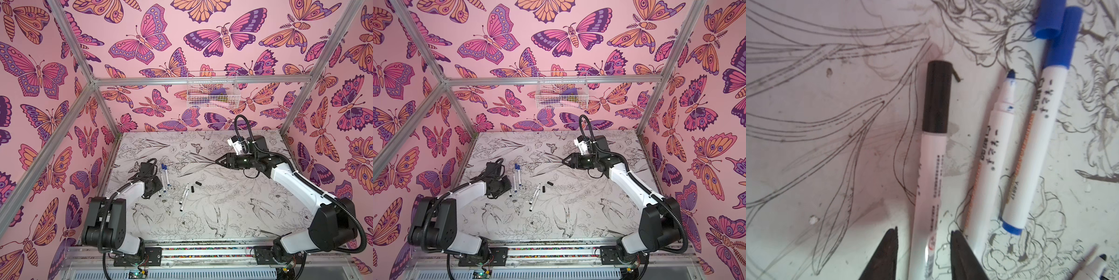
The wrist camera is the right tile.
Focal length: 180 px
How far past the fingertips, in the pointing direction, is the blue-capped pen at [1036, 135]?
1.6 inches.

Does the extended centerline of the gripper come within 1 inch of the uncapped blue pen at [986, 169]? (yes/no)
No.

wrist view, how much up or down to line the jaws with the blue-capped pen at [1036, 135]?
1.4 inches up.

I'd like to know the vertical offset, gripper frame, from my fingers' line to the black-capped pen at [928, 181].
0.9 inches up.

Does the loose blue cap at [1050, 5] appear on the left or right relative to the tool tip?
Right.

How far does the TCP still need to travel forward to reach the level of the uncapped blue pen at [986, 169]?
1.1 inches.

